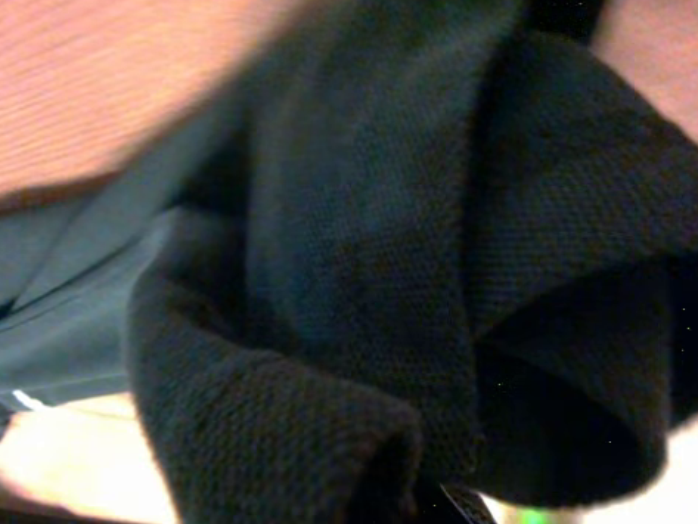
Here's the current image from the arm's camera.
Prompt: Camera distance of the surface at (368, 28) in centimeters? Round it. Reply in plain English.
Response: Depth: 15 centimeters.

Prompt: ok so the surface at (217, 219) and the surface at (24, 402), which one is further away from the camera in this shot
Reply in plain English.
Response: It's the surface at (24, 402).

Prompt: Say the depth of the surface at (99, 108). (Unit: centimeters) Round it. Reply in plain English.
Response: 21 centimeters or so.

